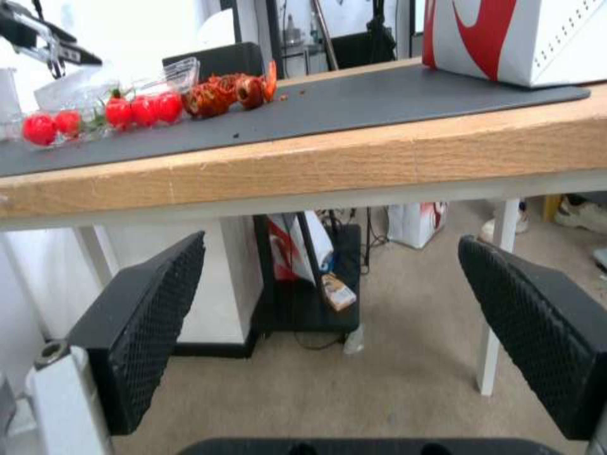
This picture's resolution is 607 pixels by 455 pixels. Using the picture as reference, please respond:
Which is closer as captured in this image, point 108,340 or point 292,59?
point 108,340

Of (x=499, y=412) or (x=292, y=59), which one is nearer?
(x=499, y=412)

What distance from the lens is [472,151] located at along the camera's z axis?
17.3 cm

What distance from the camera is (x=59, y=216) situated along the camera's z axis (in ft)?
0.814

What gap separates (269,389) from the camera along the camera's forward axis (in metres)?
1.103

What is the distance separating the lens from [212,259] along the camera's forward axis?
111.6 cm

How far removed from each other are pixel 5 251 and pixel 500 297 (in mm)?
1680

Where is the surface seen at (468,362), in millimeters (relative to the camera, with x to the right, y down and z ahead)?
(560, 347, 1058)

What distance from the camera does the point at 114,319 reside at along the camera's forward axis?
0.253 ft

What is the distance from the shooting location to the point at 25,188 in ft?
0.784

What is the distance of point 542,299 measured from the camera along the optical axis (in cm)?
8.2

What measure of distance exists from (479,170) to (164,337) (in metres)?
0.172

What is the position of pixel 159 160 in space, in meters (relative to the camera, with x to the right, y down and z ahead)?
(-0.110, -0.038, 0.228)

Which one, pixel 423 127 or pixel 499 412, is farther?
pixel 499 412

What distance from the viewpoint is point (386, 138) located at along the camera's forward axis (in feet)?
0.598

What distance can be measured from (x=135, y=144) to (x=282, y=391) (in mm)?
945

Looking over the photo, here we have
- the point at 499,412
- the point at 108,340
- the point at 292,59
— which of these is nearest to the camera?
the point at 108,340

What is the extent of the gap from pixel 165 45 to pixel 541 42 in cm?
86.6

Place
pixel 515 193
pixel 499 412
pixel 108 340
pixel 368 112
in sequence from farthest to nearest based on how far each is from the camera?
pixel 499 412
pixel 368 112
pixel 515 193
pixel 108 340

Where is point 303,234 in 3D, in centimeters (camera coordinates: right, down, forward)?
(-0.8, 1.5, 115.6)

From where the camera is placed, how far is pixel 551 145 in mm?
163

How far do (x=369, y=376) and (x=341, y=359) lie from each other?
120 millimetres

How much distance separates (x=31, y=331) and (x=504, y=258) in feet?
5.874
